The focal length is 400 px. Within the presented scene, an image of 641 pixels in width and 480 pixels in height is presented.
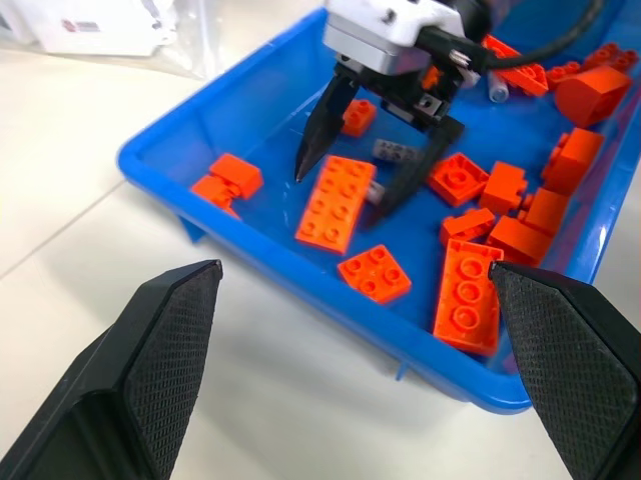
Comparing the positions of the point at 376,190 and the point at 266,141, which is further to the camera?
the point at 266,141

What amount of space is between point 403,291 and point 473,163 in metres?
0.10

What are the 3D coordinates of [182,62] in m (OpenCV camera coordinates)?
(-0.124, -0.161, 0.348)

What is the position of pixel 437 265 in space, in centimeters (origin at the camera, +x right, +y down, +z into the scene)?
(6.5, 1.3, 22.1)

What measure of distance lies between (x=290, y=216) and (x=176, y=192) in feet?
0.25

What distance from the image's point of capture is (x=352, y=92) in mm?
247

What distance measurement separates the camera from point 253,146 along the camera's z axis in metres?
0.28

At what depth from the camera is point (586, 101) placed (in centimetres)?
26.9

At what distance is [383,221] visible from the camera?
241 millimetres

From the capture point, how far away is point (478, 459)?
0.17 meters

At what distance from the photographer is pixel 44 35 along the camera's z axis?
364mm

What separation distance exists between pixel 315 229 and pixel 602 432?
6.80 inches

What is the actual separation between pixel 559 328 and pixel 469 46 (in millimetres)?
139

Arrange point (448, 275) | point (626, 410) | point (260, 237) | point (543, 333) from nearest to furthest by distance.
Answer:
point (626, 410), point (543, 333), point (260, 237), point (448, 275)

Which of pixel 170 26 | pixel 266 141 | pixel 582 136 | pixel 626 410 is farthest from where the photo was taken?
pixel 170 26

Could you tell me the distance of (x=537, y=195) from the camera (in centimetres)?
23.0

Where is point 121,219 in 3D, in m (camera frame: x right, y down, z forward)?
(-0.133, -0.015, 0.260)

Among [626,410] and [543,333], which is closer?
[626,410]

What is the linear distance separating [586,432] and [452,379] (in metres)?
0.07

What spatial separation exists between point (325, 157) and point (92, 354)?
22.9cm

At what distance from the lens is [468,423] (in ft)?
0.59

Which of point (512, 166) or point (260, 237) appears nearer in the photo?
point (260, 237)

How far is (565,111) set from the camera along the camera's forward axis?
0.29 meters
